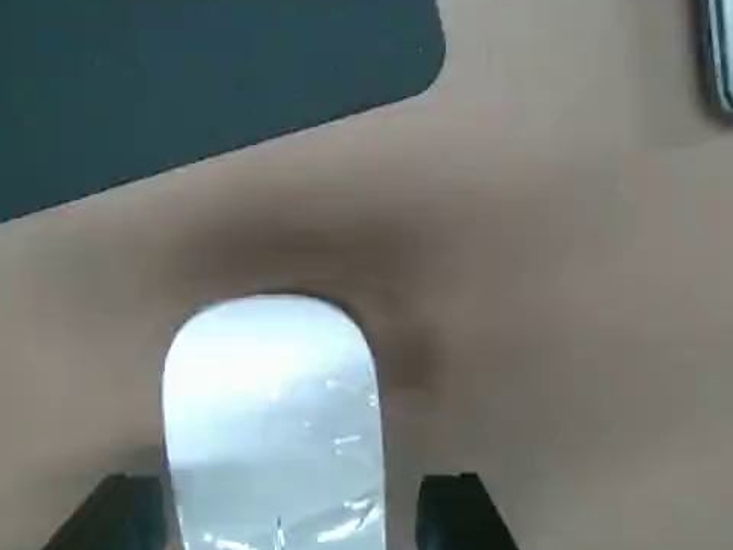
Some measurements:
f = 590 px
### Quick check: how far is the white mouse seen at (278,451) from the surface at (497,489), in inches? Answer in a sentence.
Measured point to point, the white mouse seen at (278,451) and the surface at (497,489) are 2.9 inches apart.

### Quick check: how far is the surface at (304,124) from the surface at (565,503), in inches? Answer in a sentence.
Measured point to point, the surface at (304,124) and the surface at (565,503) are 5.5 inches apart.

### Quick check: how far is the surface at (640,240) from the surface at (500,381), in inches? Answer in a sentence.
Measured point to point, the surface at (640,240) and the surface at (500,381) are 2.1 inches apart.

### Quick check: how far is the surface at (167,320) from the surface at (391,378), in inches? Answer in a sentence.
Measured point to point, the surface at (167,320) and the surface at (391,378) are 2.6 inches apart.

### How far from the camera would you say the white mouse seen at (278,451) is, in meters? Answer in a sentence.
The white mouse seen at (278,451) lies at roughly 0.151 meters from the camera.

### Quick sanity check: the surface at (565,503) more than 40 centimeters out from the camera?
Nope

